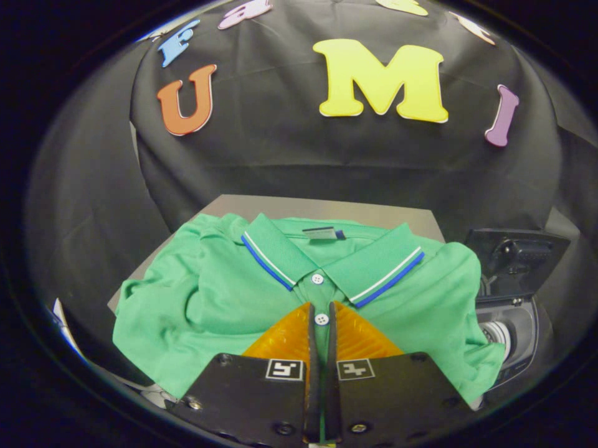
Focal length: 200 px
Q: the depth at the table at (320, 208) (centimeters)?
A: 29.7 cm.
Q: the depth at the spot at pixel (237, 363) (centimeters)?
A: 6.1 cm.
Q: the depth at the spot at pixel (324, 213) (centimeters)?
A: 28.3 cm.
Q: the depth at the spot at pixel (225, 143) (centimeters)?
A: 58.2 cm.
